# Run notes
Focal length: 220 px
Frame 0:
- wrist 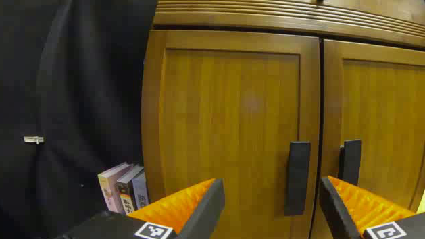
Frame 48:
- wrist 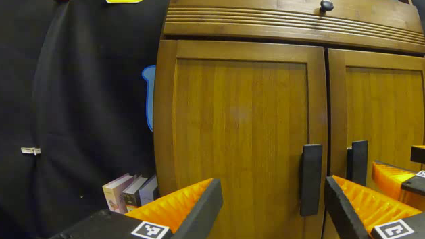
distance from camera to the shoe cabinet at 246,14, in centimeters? 30.9 centimeters
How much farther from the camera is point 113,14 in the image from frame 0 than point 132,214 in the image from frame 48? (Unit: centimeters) 59.8 centimeters
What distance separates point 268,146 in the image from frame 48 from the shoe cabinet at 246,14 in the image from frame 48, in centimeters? 24.1 centimeters
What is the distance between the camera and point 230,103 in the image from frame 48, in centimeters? 31.9 centimeters
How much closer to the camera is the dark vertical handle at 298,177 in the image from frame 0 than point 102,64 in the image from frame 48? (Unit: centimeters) 43.4 centimeters
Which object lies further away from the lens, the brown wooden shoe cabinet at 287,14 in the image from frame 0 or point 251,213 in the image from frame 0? point 251,213 in the image from frame 0
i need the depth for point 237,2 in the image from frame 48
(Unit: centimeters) 31.0 centimeters
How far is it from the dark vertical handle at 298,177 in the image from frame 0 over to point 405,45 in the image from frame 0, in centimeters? 34.8 centimeters
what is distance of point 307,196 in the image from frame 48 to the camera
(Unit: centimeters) 29.1 centimeters
